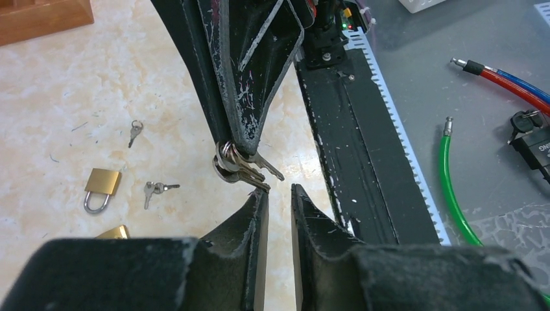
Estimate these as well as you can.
The Euclidean distance from the gripper fingertips to the brass padlock at pixel (x=104, y=181) is 31 centimetres.
The silver key at pixel (x=136, y=124) sits 41 centimetres from the camera.
Compared with the fingertips, the silver key at pixel (x=136, y=124) sits off to the side by 21 centimetres to the left.
